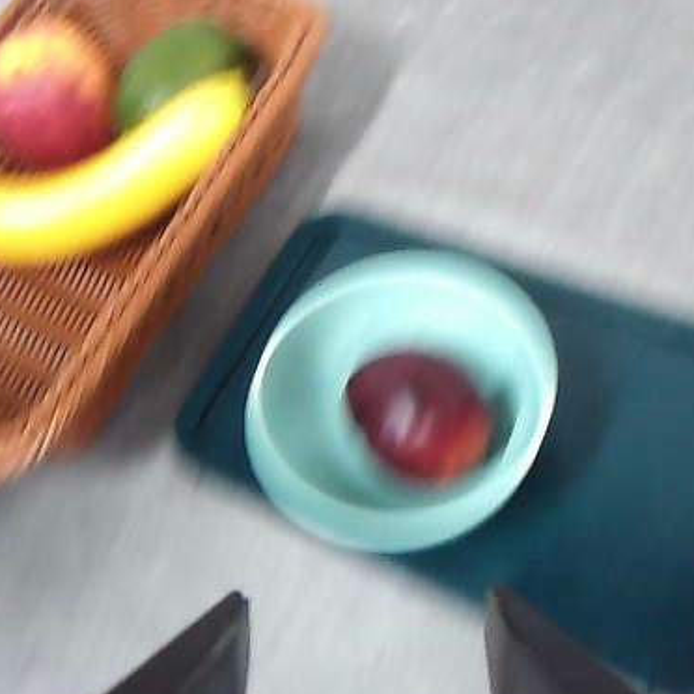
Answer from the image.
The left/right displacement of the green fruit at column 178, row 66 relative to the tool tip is 9 centimetres to the left.
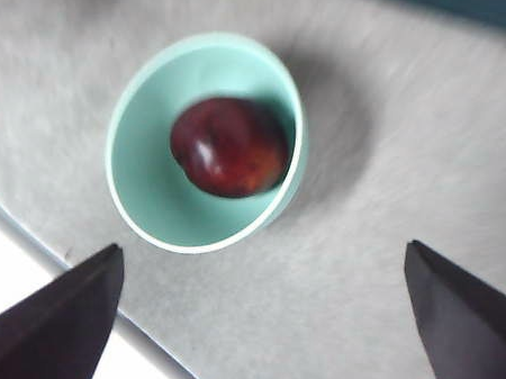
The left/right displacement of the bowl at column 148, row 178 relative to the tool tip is 7 centimetres to the left.
